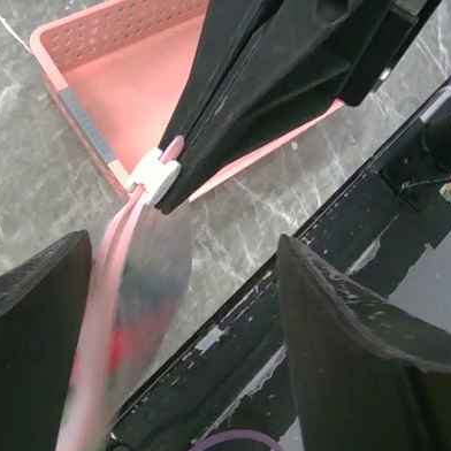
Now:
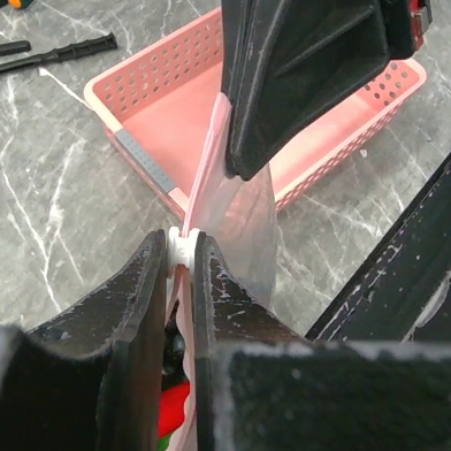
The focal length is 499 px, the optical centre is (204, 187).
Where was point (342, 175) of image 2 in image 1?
[271, 164]
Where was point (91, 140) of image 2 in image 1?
[27, 87]
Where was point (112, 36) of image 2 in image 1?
out of view
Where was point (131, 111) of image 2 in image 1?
[75, 63]
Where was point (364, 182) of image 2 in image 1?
[290, 174]
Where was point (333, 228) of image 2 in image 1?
[255, 214]
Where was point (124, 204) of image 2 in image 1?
[55, 161]
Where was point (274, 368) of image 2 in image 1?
on the gripper
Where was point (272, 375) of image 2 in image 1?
on the gripper
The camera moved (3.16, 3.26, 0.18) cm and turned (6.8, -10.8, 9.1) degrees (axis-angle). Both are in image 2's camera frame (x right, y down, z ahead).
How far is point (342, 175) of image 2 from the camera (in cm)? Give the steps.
Match in image 1: (271, 164)
Lens distortion: small
With the camera's turn undone = (271, 164) rotated by (-6.8, 10.8, -9.1) degrees = (370, 205)
Parallax in y = 205 - 175 = 30 px
Pixels from centre = 205 - 187 = 18 px
Depth = (focal length * move down - pixels from centre * move ahead) / parallax = (499 * 3.26 - 18 * 0.18) / 30 = (1626.74 - 3.24) / 30 = 1623.5 / 30 = 54.1 cm
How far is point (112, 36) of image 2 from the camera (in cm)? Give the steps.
Match in image 1: out of view, so can't triangulate
Estimated depth ~ 60.8 cm
